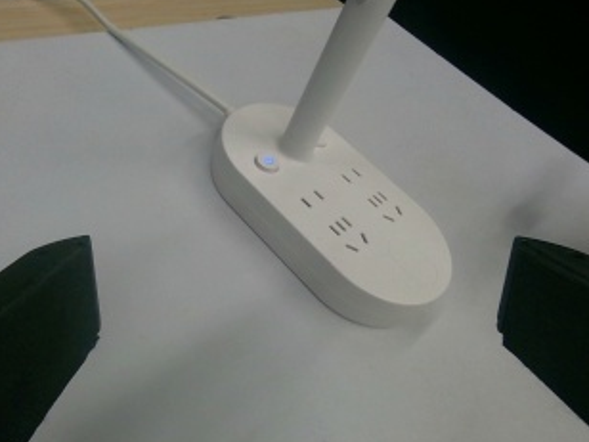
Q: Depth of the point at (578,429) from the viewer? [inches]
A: ~10.5 in.
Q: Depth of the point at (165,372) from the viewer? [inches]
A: ~7.5 in.
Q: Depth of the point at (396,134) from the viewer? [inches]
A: ~15.9 in.
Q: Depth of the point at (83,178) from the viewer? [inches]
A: ~9.4 in.
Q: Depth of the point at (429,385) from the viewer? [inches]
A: ~9.6 in.
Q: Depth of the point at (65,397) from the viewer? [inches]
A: ~6.6 in.
